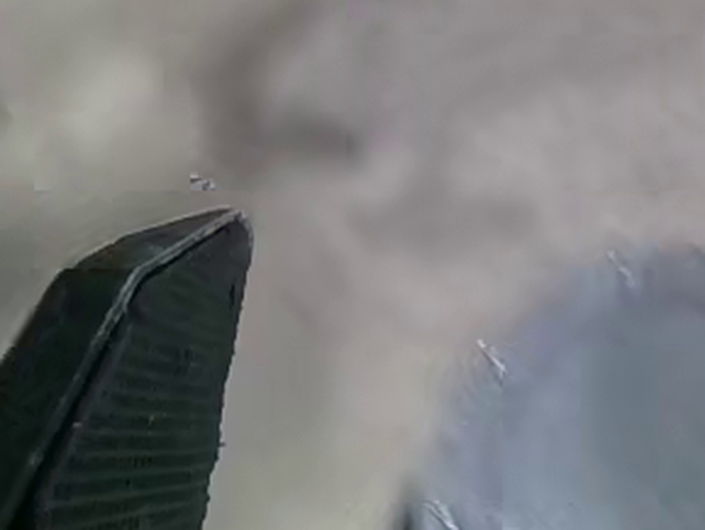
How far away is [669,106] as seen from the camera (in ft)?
0.751

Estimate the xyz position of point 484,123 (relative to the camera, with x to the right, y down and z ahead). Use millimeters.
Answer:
(36, -39, 259)

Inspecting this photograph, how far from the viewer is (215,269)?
0.318ft

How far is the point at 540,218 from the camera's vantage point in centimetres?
23.1

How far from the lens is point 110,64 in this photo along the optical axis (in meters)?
0.382

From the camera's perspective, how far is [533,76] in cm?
26.0

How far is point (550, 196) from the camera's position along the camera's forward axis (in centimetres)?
23.3

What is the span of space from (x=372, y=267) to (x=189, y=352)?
162mm

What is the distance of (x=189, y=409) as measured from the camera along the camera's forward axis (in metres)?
0.088

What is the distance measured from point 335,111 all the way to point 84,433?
0.235 m

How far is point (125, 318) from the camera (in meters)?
0.076

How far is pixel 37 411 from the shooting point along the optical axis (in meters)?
0.068

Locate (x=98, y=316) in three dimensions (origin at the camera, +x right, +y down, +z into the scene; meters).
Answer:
(-0.019, 0.004, 0.076)

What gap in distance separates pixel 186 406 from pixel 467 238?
159mm

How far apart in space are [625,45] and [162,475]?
20.3 cm

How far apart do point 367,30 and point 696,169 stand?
5.34 inches

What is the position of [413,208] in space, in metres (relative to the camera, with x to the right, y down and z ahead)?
(0.016, -0.015, 0.254)

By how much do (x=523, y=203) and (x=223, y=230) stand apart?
0.486 ft

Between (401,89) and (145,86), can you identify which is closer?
(401,89)
